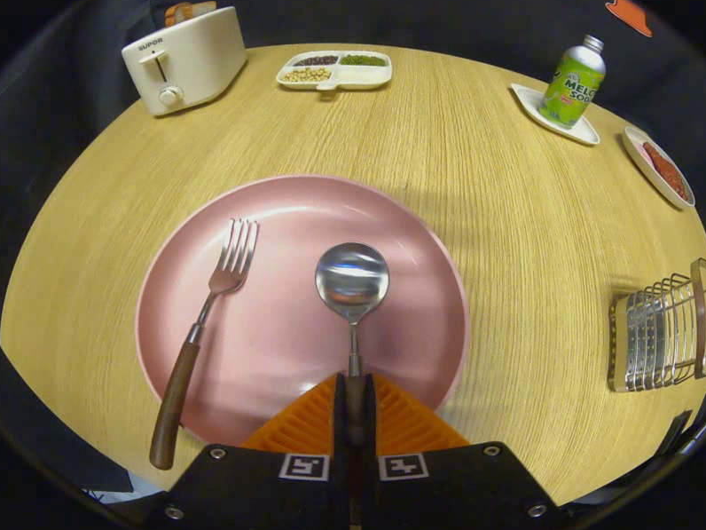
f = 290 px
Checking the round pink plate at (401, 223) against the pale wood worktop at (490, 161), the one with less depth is the round pink plate.
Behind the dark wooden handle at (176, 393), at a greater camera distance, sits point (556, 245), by 76 mm.
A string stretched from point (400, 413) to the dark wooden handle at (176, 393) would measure 126 mm.
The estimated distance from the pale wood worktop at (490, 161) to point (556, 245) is 115 mm.
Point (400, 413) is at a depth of 103 mm.
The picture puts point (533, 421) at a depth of 148 mm.
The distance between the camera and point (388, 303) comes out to 184 mm.
